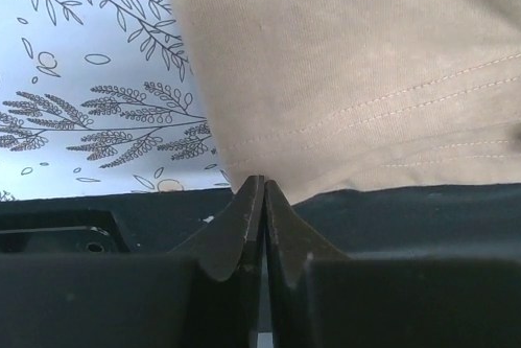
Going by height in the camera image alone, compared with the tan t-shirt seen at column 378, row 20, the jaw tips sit lower.
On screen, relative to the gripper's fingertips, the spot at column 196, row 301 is lower.
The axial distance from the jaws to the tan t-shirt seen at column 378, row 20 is 3 cm.
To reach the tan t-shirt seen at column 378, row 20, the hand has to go right.
